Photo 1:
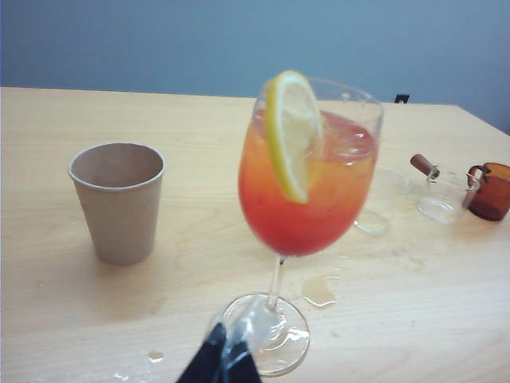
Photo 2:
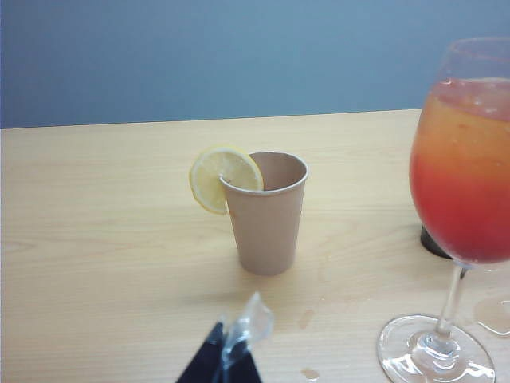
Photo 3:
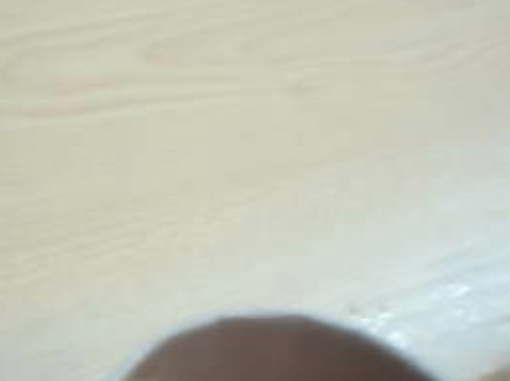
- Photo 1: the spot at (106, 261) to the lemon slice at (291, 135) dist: 0.246m.
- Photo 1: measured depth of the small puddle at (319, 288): 0.344m.
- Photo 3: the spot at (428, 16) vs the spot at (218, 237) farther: The spot at (428, 16).
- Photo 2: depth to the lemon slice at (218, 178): 0.291m.
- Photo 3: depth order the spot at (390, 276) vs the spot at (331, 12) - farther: The spot at (331, 12).
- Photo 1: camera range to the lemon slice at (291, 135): 0.162m.
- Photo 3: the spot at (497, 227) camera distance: 0.353m.
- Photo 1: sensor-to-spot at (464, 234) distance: 0.455m.
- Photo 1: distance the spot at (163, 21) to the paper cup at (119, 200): 1.572m.
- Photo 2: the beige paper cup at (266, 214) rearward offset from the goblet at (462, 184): 0.130m.
